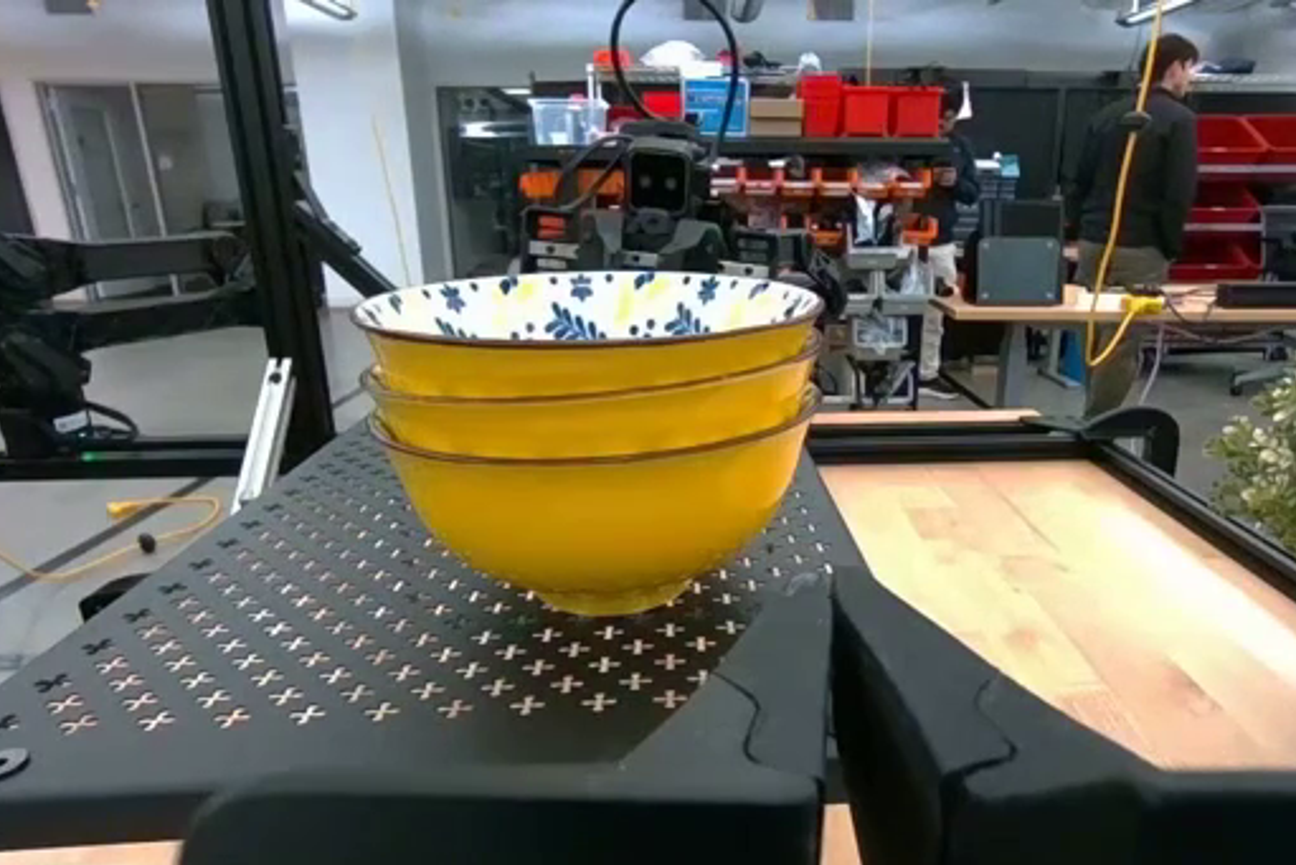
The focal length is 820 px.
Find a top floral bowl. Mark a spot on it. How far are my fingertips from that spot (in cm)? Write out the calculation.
Where the fingertips would meet: at (813, 603), depth ≈ 10.9 cm
Top floral bowl: at (587, 346), depth ≈ 17.0 cm
Forward = object depth − fingertip depth = 17.0 − 10.9 = 6.1 cm
Right of the fingertips ≈ -4.1 cm
Down from the fingertips ≈ -4.3 cm
Total distance = √(forward² + right² + down²) = √(6.1² + (-4.1)² + (-4.3)²) = 8.5 cm
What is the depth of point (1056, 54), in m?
4.517
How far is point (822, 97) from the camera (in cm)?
284.9
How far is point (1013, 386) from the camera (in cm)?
315.2
